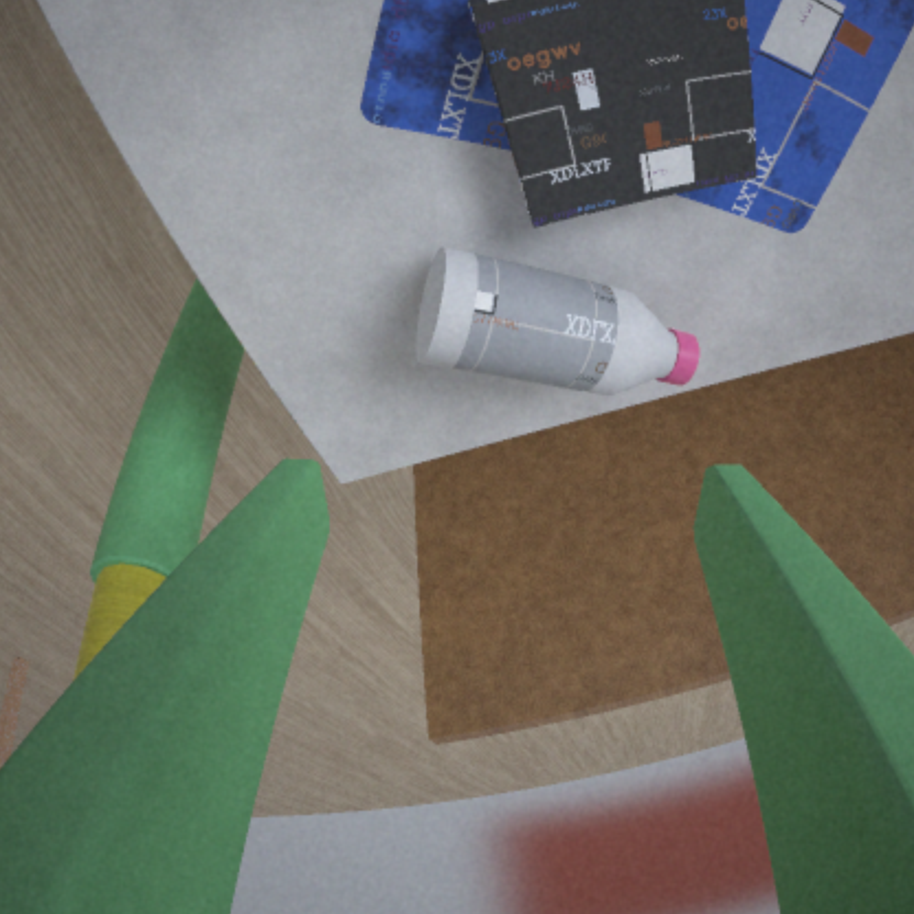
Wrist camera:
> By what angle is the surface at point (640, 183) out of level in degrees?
0 degrees.
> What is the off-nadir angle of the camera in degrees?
48 degrees.
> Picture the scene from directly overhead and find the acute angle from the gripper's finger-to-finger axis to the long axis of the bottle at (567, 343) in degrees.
19 degrees.
